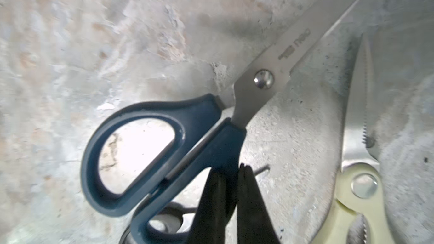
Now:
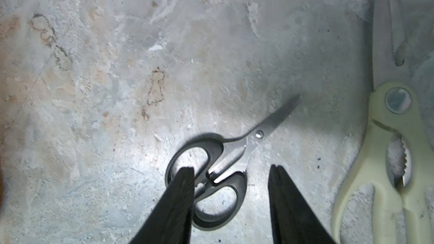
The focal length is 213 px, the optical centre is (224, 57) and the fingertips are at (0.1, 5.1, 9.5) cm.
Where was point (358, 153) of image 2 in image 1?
[320, 227]
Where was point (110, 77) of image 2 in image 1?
[51, 136]
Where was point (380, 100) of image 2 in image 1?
[347, 183]
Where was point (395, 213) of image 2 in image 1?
out of view
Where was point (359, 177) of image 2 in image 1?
out of view
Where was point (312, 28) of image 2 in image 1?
[285, 97]
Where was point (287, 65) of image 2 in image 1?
[255, 135]
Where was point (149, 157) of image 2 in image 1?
[100, 225]
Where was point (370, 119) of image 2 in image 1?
[336, 198]
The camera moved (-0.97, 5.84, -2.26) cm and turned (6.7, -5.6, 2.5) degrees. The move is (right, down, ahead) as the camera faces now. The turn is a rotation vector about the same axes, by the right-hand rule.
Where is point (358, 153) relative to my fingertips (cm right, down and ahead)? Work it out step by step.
In image 1: (320, 227)
Lens distortion: small
Without the rotation = (320, 227) rotated by (-6.7, 5.6, -2.5) degrees = (369, 278)
Shift in y = 278 − 153 = 125 px
Pixels from centre = 278 − 57 = 221 px
Depth = (focal length × move down − pixels from centre × move ahead) ÷ shift = (213 × 5.84 − 221 × (-2.26)) ÷ 125 = (1243.92 − (-499.46)) ÷ 125 = 1743.38 ÷ 125 = 13.9 cm
Right of the camera ≈ 8.8 cm
Down from the camera ≈ 5.9 cm
From the fingertips = (right, down, depth) − fingertips = (8.8, 5.9, 13.9) − (0.1, 5.1, 9.5) = (8.7, 0.8, 4.4) cm
Would the fingertips close on that exact spot? no
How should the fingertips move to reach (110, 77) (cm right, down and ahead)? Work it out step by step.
In image 1: (51, 136)
Lens distortion: small
Without the rotation = (51, 136) rotated by (-6.7, 5.6, -2.5) degrees = (79, 166)
Shift in y = 166 − 77 = 89 px
Pixels from centre = 166 − 57 = 109 px
Depth = (focal length × move down − pixels from centre × move ahead) ÷ shift = (213 × 5.84 − 109 × (-2.26)) ÷ 89 = (1243.92 − (-246.34)) ÷ 89 = 1490.26 ÷ 89 = 16.7 cm
Right of the camera ≈ -9.0 cm
Down from the camera ≈ 1.4 cm
From the fingertips = (right, down, depth) − fingertips = (-9.0, 1.4, 16.7) − (0.1, 5.1, 9.5) = (-9.1, -3.7, 7.2) cm
Would the fingertips close on that exact spot? no
